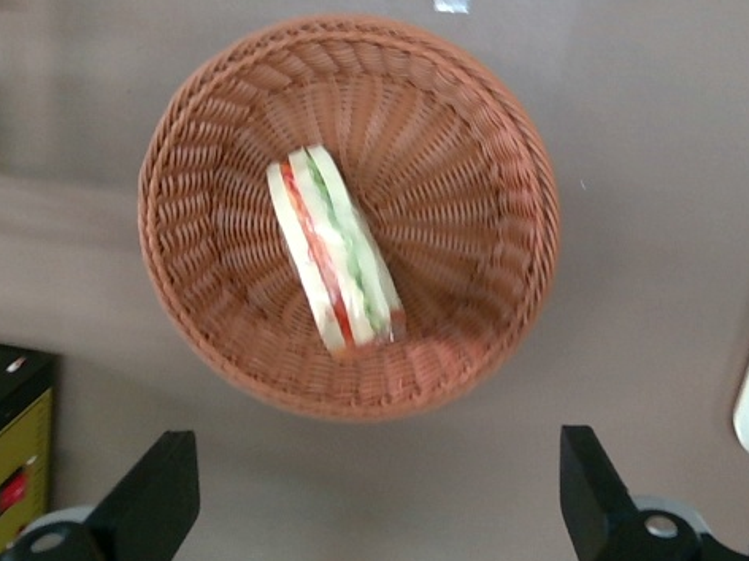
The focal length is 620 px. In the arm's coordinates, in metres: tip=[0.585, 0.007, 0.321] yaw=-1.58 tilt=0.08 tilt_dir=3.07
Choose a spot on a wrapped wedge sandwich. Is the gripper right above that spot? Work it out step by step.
Wrapped wedge sandwich: at (332, 251)
Going straight down, the gripper lands at: (403, 180)
Error right in the picture: about -0.046 m
Error up in the picture: about -0.031 m
Picture right, in the arm's axes = (cos(yaw), sin(yaw)) = (cos(-1.58), sin(-1.58)) = (-0.009, -1.000)
Picture up, in the arm's axes = (-sin(yaw), cos(yaw)) = (1.000, -0.009)
Move = error right * picture right + error up * picture up = -0.046 * (-0.009, -1.000) + (-0.031) * (1.000, -0.009) = (-0.031, 0.046) m
Goal = tip + move = (0.585, 0.007) + (-0.031, 0.046) = (0.554, 0.053) m
Length of the move = sqrt((-0.031)^2 + 0.046^2) = 0.055 m
Lined up (within 0.02 m)? 0.055 >= 0.02, so no
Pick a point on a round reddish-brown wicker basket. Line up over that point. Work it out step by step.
Round reddish-brown wicker basket: at (472, 141)
Going straight down, the gripper lands at: (403, 180)
Error right in the picture: about 0.051 m
Error up in the picture: about 0.028 m
Picture right, in the arm's axes = (cos(yaw), sin(yaw)) = (cos(-1.58), sin(-1.58)) = (-0.009, -1.000)
Picture up, in the arm's axes = (-sin(yaw), cos(yaw)) = (1.000, -0.009)
Move = error right * picture right + error up * picture up = 0.051 * (-0.009, -1.000) + 0.028 * (1.000, -0.009) = (0.028, -0.051) m
Goal = tip + move = (0.585, 0.007) + (0.028, -0.051) = (0.613, -0.044) m
Length of the move = sqrt(0.028^2 + (-0.051)^2) = 0.058 m
Lined up already (within 0.02 m)? 0.058 >= 0.02, so no
